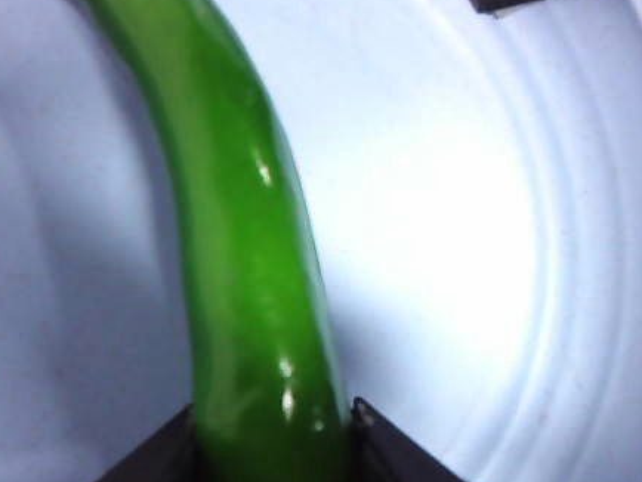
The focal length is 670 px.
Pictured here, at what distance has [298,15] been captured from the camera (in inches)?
7.62

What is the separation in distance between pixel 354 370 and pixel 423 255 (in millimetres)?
39

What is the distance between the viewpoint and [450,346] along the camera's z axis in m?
0.19

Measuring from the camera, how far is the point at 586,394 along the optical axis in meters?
0.19

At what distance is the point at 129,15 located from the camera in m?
0.14

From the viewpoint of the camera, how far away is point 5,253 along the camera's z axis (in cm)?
16.5

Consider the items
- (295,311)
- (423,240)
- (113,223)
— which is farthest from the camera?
(423,240)

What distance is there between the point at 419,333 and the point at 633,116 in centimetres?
8.8

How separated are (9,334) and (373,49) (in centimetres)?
12.6

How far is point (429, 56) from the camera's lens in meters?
0.20

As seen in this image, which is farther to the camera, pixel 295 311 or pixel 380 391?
pixel 380 391

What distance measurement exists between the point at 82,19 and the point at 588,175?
0.15 m

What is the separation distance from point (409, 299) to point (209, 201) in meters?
0.09

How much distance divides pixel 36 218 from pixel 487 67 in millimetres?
134

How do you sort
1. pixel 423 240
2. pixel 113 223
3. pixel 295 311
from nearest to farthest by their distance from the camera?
pixel 295 311 → pixel 113 223 → pixel 423 240

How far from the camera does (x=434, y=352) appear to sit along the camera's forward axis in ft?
0.63

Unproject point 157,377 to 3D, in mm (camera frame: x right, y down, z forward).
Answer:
(-43, 36, 171)

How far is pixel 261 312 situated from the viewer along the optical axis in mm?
117

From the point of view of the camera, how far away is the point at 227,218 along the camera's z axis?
12.2 centimetres

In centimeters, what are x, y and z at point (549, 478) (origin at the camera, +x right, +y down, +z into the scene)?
(6.4, 6.6, 18.8)

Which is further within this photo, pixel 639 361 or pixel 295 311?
pixel 639 361

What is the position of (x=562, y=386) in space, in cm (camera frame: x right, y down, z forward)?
(6.9, 4.2, 19.6)
